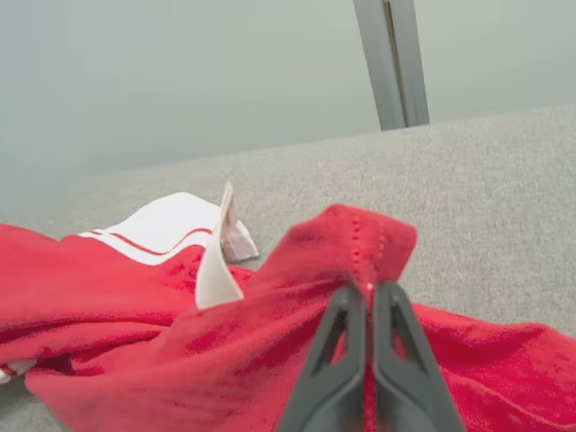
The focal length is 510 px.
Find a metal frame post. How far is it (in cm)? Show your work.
Position in the image: (373, 6)
Opposite edges: (355, 10), (413, 1)
Size in pixels = √((413 − 355)² + (10 − 1)²) = 59 px
Actual size ≈ 7.6 cm
Depth = focal length × actual size ÷ size in pixels = 510 × 7.6 ÷ 59 = 65.7 cm
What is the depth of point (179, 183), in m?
0.453
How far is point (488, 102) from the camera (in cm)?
71.3
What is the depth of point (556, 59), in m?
0.661
